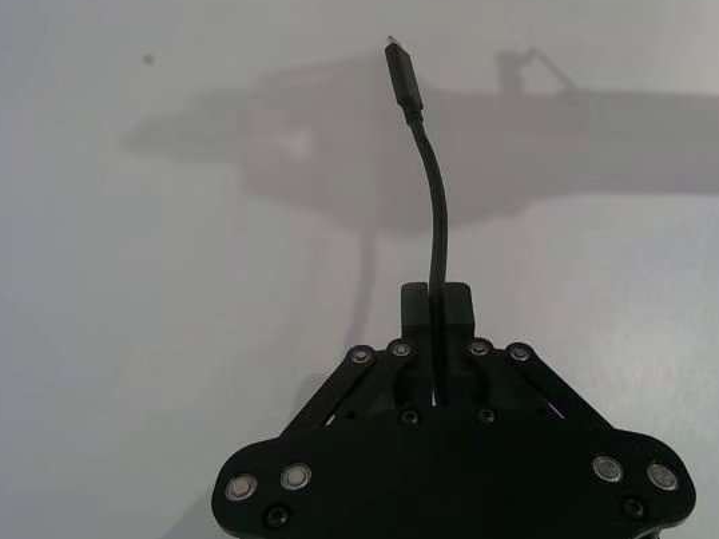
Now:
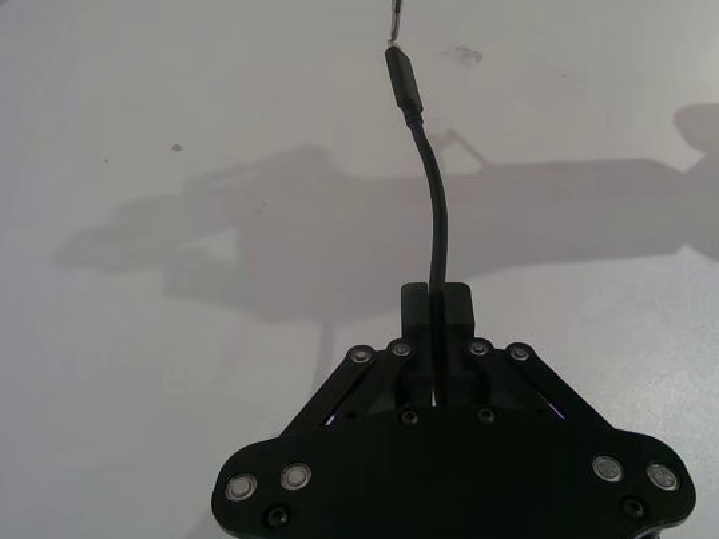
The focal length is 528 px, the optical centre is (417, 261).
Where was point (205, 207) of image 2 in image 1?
[183, 128]
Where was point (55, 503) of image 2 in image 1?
[12, 443]
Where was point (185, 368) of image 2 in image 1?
[159, 301]
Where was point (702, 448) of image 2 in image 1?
[716, 404]
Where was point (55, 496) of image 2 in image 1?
[12, 436]
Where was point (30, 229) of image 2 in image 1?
out of view
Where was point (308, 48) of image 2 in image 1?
out of view
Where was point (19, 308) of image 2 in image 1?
out of view
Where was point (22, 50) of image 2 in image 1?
out of view
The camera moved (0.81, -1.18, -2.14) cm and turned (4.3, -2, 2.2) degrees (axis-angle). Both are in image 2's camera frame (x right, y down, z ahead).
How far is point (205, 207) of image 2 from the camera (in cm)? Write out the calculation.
In image 1: (183, 128)
Lens distortion: small
Without the rotation = (183, 128) rotated by (-4.3, 2, -2.2) degrees = (204, 179)
Disparity in y = 179 - 207 = -28 px
Pixels from centre = 179 - 261 = -82 px
Depth = (focal length * move down - pixels from centre * move ahead) / disparity = (528 * (-1.18) - (-82) * (-2.14)) / (-28) = (-623.04 - 175.48) / (-28) = -798.52 / (-28) = 28.5 cm
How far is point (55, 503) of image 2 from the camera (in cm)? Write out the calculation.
In image 1: (12, 443)
Lens distortion: small
Without the rotation = (12, 443) rotated by (-4.3, 2, -2.2) degrees = (37, 499)
Disparity in x = 37 - 55 = -18 px
Pixels from centre = 37 - 417 = -380 px
Depth = (focal length * move right - pixels from centre * move ahead) / disparity = (528 * 0.81 - (-380) * (-2.14)) / (-18) = (427.68 - 813.2) / (-18) = -385.52 / (-18) = 21.4 cm
